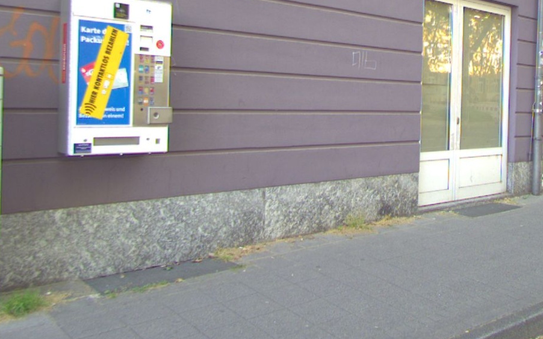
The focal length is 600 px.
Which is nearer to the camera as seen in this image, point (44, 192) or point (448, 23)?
point (44, 192)

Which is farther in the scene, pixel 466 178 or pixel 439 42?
pixel 466 178

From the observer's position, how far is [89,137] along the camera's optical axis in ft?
13.3

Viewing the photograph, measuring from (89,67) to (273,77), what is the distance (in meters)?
1.67

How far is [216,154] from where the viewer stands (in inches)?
194

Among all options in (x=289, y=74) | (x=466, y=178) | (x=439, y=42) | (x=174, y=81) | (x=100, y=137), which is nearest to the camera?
(x=100, y=137)

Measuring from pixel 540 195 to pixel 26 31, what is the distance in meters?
6.35

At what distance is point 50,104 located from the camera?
415 centimetres

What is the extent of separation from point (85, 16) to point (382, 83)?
308 centimetres

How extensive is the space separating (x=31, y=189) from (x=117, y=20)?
1.19 m

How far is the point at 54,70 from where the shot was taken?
4.14m

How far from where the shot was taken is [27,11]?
4.01 metres

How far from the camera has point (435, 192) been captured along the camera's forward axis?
22.3ft

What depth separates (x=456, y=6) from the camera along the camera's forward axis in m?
6.71

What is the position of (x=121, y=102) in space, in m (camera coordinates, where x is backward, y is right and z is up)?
(-4.15, -0.99, 0.44)

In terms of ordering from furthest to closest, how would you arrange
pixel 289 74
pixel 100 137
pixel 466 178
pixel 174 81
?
pixel 466 178
pixel 289 74
pixel 174 81
pixel 100 137

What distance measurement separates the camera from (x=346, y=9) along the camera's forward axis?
5605mm

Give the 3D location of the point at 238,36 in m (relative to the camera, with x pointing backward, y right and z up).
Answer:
(-4.91, -0.26, 1.06)

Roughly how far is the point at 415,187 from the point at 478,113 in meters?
1.62

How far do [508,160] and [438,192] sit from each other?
1.46 m

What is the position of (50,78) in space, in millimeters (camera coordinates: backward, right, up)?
(-4136, -1442, 589)

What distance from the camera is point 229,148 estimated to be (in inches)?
197

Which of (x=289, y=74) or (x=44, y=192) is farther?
(x=289, y=74)
